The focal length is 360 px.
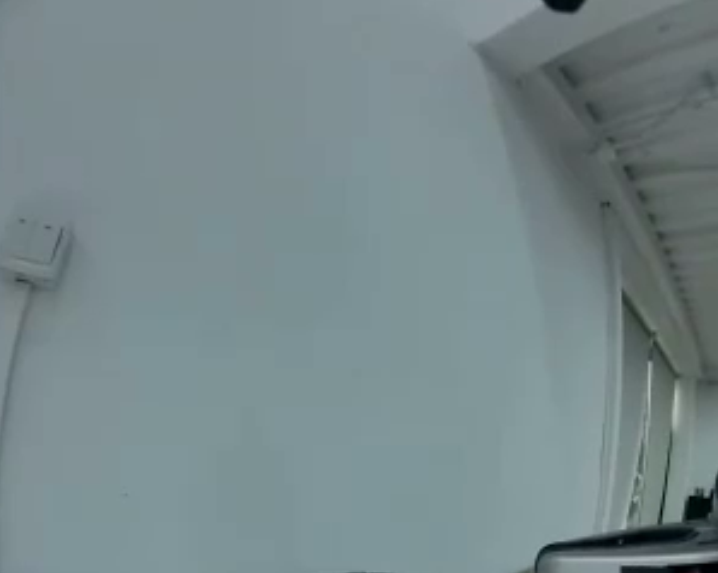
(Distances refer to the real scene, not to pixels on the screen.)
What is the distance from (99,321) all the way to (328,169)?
47.0cm

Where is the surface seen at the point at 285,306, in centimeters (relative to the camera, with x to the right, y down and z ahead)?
(-11.7, 3.0, 58.3)

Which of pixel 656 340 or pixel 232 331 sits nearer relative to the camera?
pixel 232 331

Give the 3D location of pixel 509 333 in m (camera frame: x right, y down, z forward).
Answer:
(0.411, 0.113, 0.953)

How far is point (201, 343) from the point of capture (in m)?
0.491

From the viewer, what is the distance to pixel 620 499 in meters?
2.020

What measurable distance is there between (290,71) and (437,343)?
625mm

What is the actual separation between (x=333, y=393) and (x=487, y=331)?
1.575 feet

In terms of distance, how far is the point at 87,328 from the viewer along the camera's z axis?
41.2cm

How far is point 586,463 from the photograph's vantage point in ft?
3.855

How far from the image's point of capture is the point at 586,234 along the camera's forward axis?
1.525m

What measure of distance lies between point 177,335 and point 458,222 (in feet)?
2.284

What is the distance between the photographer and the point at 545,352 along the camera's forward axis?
1071 millimetres

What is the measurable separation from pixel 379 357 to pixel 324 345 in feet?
0.392

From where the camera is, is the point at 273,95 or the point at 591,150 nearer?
the point at 273,95

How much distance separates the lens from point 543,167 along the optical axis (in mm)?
1343

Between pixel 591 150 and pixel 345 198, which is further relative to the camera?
pixel 591 150

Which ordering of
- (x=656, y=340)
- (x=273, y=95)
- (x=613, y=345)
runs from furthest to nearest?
(x=656, y=340) → (x=613, y=345) → (x=273, y=95)

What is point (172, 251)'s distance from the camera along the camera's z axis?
1.650 ft

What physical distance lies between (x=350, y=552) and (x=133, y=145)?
2.475 ft

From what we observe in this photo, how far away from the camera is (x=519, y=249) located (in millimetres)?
1077

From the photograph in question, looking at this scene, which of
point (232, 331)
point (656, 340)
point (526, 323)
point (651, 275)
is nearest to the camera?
point (232, 331)

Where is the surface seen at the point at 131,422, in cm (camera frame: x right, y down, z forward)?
(-30.3, 16.2, 40.6)
